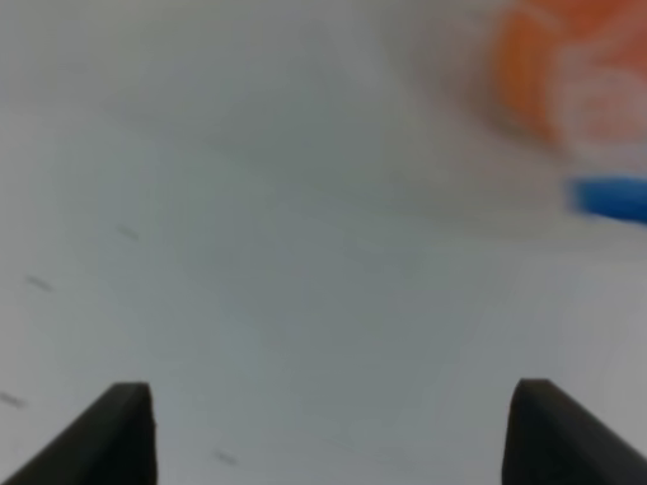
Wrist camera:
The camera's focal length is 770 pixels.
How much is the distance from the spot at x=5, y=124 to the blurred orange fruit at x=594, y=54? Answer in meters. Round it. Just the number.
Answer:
0.18
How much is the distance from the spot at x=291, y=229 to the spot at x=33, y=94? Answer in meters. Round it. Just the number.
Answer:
0.08
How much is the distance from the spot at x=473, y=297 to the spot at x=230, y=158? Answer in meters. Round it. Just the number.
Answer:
0.09
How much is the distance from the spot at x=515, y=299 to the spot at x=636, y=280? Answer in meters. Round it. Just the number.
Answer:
0.05
